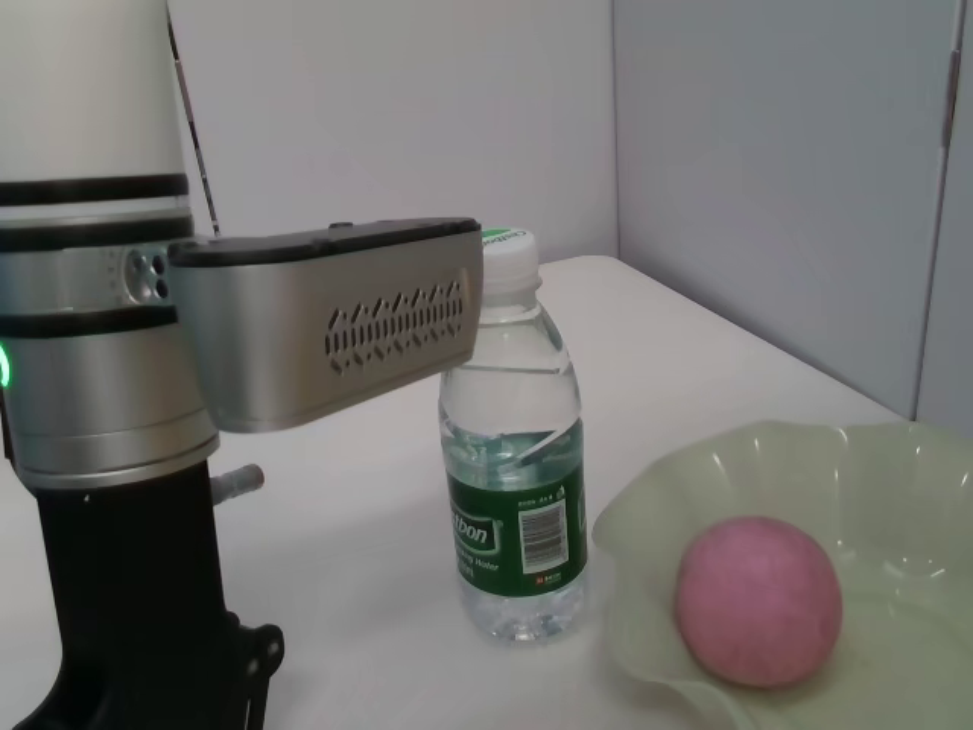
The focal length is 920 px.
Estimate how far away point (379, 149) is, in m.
0.791
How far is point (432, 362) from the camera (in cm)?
28.1
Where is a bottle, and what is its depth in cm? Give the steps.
Position in the image: (514, 470)
Endpoints: (442, 443), (583, 430)
Size in the image = sqrt((583 - 442)**2 + (443 - 430)**2) = 142 px
Physical size ~ 6.0 cm
Depth = focal length * physical size / size in the image = 920 * 6.0 / 142 = 38.9 cm
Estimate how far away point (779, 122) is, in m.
0.620
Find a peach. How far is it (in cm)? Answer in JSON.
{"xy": [756, 603], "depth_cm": 35.2}
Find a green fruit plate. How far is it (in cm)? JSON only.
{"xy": [897, 485], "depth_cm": 43.4}
